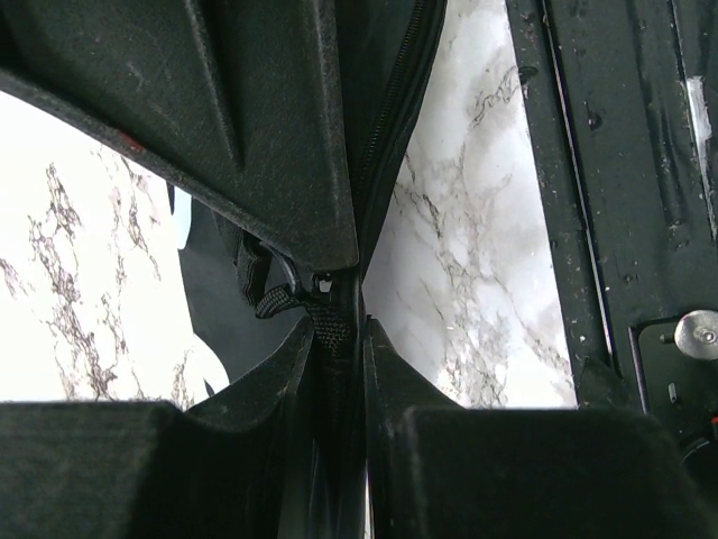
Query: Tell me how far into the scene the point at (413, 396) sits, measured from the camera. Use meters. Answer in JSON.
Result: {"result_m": 0.083}
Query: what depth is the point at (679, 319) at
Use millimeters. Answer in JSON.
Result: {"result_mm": 261}
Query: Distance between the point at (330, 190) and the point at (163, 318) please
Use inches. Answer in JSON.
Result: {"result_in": 11.9}
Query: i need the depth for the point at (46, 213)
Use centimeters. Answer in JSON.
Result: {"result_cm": 38.0}
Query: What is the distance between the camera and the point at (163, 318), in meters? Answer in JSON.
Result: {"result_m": 0.359}
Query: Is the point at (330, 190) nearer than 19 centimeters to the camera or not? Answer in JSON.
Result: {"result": true}
